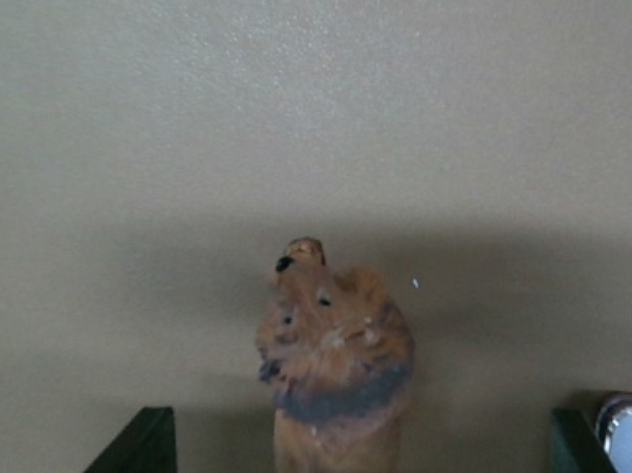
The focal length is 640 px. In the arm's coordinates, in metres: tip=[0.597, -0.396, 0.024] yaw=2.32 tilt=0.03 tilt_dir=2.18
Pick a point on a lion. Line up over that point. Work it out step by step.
Lion: at (335, 413)
Going straight down, the gripper lands at: (364, 423)
Gap right in the image ≈ -0.004 m
Gap up in the image ≈ 0.018 m
Image right, in the arm's axes = (cos(yaw), sin(yaw)) = (cos(2.32), sin(2.32)) = (-0.681, 0.732)
Image up, in the arm's axes = (-sin(yaw), cos(yaw)) = (-0.732, -0.681)
Move = gap right · image right + gap up · image up = -0.004 · (-0.681, 0.732) + 0.018 · (-0.732, -0.681) = (-0.010, -0.015) m
Goal = tip + move = (0.597, -0.396) + (-0.010, -0.015) = (0.587, -0.411) m
Distance to move = √((-0.010)² + (-0.015)²) = 0.018 m
Lined up already (within 0.02 m)? 0.018 < 0.02, so yes
